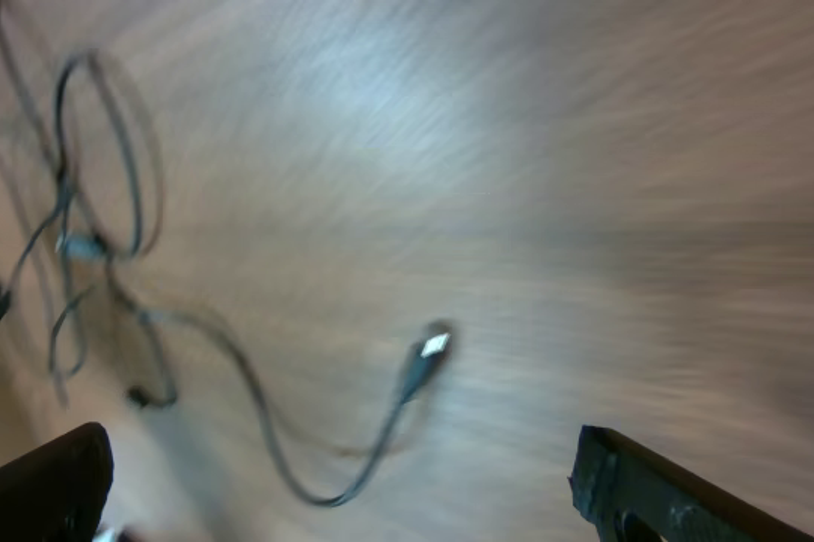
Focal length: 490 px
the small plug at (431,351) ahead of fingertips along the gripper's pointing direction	2.7 in
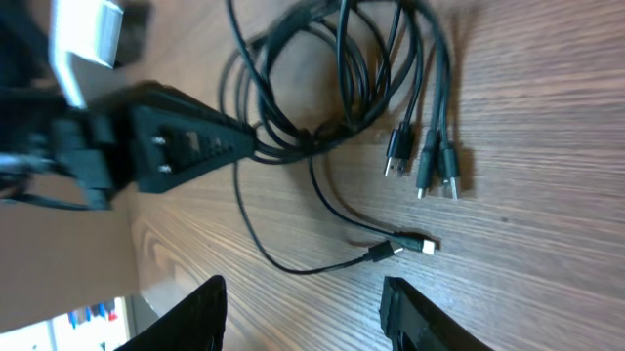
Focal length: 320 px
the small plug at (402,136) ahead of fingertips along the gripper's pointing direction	4.4 in
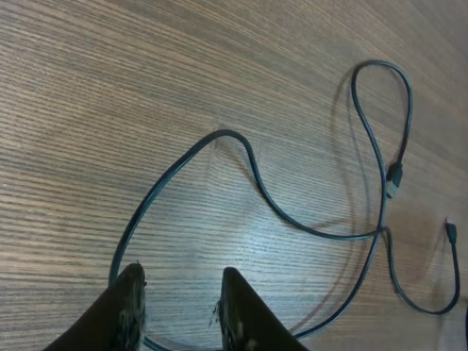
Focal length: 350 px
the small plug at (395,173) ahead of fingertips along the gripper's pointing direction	8.1 in
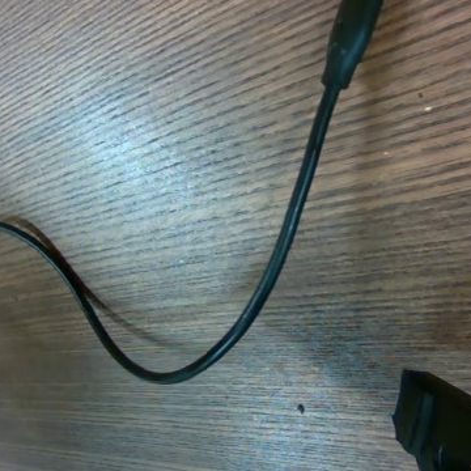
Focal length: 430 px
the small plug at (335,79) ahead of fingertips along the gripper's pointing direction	1.3 in
